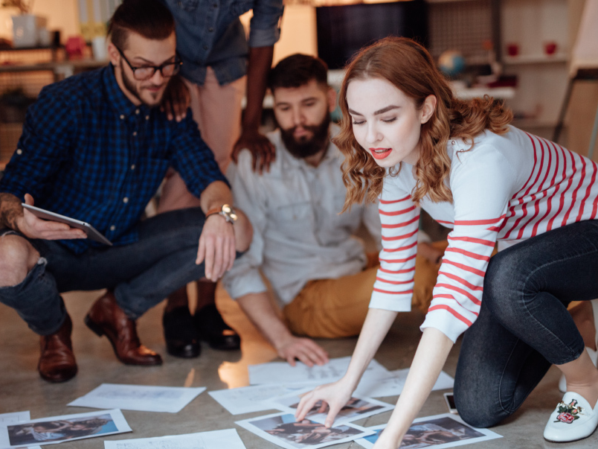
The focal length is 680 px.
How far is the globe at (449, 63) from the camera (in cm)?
505.1
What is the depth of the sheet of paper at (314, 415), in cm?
168.1
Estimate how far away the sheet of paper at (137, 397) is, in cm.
182.4
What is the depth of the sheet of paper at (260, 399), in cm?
181.5
